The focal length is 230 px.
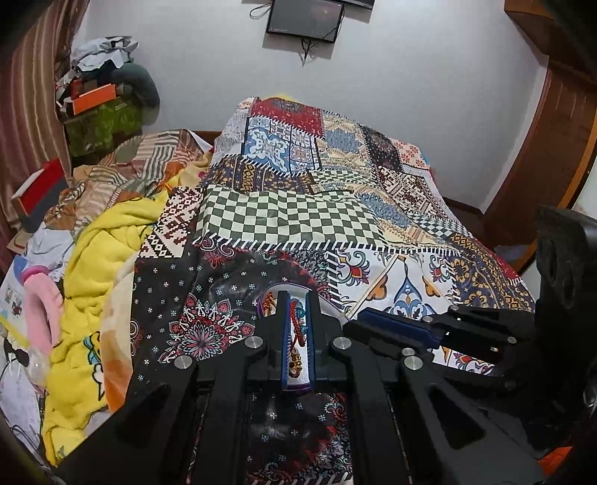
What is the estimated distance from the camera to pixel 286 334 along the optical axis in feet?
0.28

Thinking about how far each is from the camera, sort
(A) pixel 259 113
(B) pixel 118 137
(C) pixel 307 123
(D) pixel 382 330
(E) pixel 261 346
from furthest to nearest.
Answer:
1. (B) pixel 118 137
2. (C) pixel 307 123
3. (A) pixel 259 113
4. (D) pixel 382 330
5. (E) pixel 261 346

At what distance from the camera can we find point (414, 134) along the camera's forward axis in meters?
1.40

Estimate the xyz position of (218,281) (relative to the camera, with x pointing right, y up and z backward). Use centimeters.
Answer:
(-8.5, -4.3, -22.8)

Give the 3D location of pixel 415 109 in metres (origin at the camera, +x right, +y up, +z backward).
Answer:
(0.807, 0.912, -1.251)

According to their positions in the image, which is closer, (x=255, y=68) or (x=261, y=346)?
(x=261, y=346)

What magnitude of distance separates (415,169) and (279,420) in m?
0.83

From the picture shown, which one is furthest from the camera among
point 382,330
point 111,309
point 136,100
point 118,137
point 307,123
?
point 136,100

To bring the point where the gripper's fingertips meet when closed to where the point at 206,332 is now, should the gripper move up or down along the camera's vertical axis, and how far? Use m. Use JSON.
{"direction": "down", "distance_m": 0.052}

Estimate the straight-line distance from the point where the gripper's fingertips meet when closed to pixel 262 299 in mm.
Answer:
76

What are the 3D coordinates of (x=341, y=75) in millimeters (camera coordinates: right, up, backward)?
(259, 1019, -1129)

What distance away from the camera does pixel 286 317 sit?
97 millimetres

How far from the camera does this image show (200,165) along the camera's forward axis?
55.5 cm

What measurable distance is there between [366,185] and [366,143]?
0.947ft

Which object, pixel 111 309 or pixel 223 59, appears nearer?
pixel 111 309

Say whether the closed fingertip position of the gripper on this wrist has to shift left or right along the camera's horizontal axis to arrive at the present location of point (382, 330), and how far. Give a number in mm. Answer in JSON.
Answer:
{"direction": "right", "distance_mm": 49}

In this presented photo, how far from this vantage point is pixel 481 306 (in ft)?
0.81

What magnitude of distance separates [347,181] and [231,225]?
30.8cm

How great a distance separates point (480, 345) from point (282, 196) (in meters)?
0.32

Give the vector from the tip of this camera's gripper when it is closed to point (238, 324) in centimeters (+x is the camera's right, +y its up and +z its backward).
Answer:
(-5.8, -4.6, -7.6)

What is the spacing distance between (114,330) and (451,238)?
1.894 ft

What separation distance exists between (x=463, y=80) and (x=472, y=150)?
0.64 meters

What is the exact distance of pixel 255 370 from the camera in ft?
0.23

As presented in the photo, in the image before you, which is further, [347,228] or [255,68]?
[255,68]

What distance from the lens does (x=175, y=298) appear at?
214 millimetres

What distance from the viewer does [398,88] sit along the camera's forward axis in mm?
1162

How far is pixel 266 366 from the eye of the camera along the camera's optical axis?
2.78 inches
